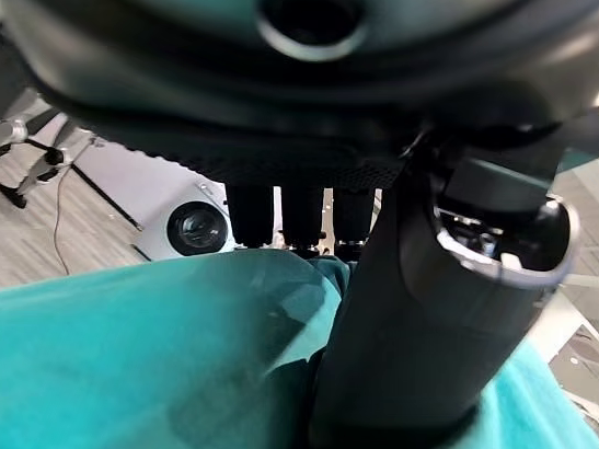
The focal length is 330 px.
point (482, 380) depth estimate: 5.8 cm
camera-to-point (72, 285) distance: 9.6 cm
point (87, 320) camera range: 8.6 cm
